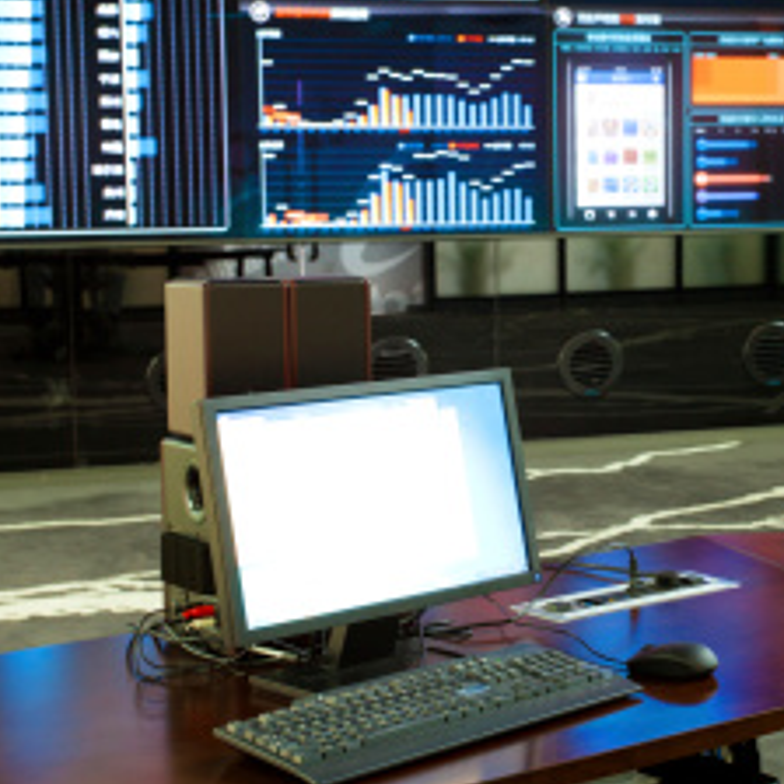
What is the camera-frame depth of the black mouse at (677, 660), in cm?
208.8
